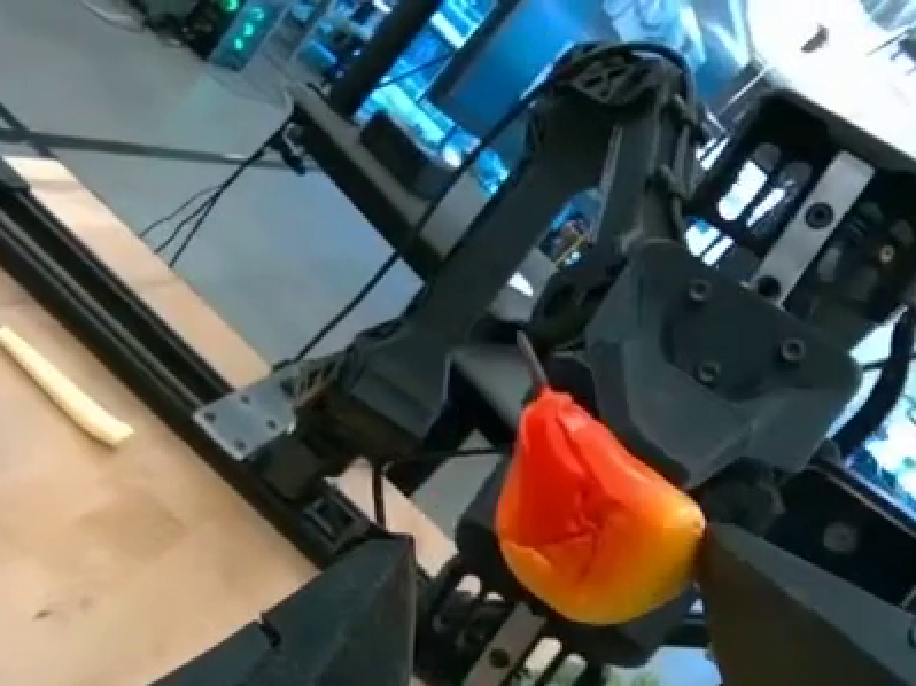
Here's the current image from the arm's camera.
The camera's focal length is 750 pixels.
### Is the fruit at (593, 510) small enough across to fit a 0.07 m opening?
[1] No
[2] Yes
[2]

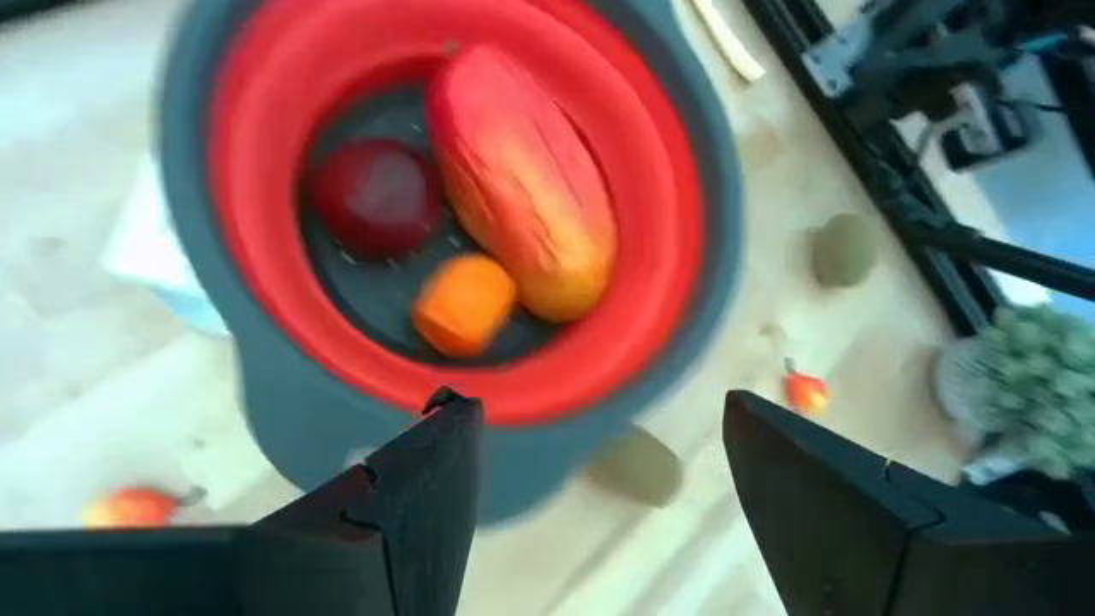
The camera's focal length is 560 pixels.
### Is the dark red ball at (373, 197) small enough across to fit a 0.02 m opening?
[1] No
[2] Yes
[1]

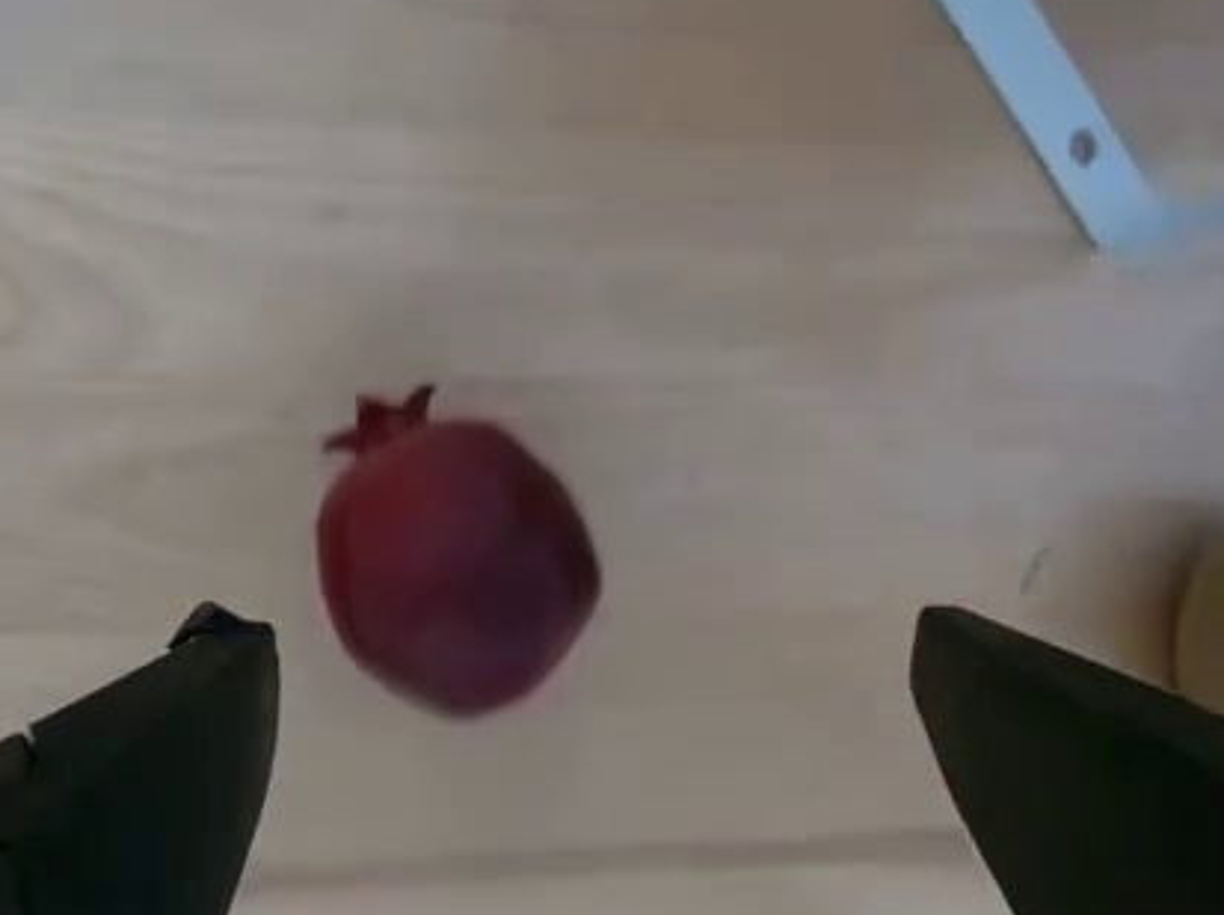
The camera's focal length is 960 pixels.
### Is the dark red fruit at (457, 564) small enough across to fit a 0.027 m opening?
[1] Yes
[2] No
[2]

